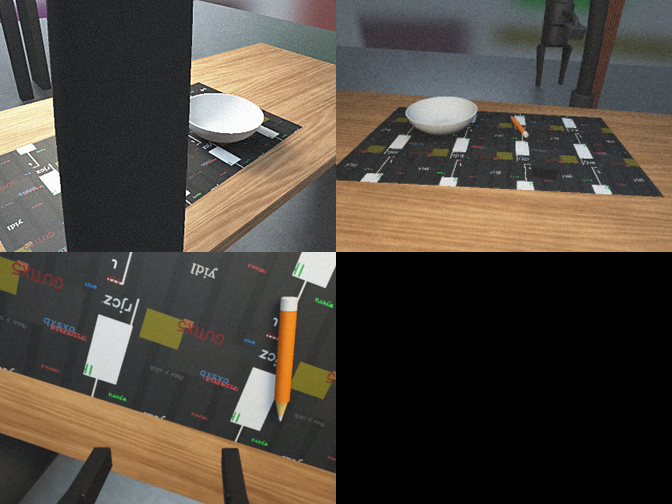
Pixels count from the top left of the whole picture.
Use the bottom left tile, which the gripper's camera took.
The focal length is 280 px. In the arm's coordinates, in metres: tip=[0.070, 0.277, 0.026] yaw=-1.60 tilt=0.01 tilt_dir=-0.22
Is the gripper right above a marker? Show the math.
Marker: pixel (285, 352)
Spot straight below the gripper: (182, 382)
Error right in the picture ≈ 0.093 m
Error up in the picture ≈ 0.034 m
Picture right, in the arm's axes = (cos(yaw), sin(yaw)) = (cos(-1.60), sin(-1.60)) = (-0.029, -1.000)
Picture up, in the arm's axes = (-sin(yaw), cos(yaw)) = (1.000, -0.029)
Move = error right · picture right + error up · picture up = 0.093 · (-0.029, -1.000) + 0.034 · (1.000, -0.029) = (0.031, -0.094) m
Target = tip + move = (0.070, 0.277) + (0.031, -0.094) = (0.101, 0.183) m
Distance to move = √(0.031² + (-0.094)²) = 0.099 m
Lined up (within 0.02 m)? 0.099 ≥ 0.02, so no
